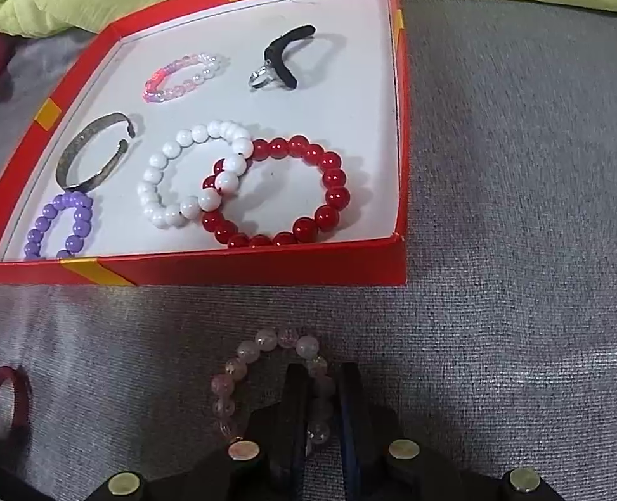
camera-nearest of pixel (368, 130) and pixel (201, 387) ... Pixel (201, 387).
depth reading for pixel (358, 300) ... 13.6 cm.
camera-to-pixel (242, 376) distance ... 13.0 cm.
